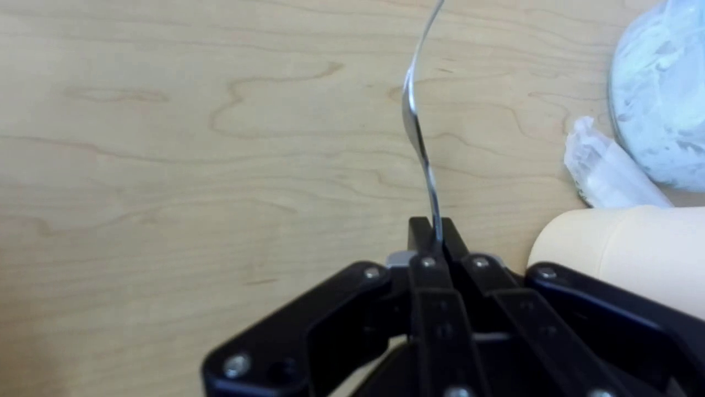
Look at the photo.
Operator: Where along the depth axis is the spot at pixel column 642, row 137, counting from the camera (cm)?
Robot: roughly 27.1 cm
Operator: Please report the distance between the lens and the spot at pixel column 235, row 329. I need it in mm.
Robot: roughly 172 mm
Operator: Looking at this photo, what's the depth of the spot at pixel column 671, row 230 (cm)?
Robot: roughly 19.3 cm
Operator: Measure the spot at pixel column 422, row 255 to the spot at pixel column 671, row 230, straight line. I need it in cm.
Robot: roughly 14.2 cm
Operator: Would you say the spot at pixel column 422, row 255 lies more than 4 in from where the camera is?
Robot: yep
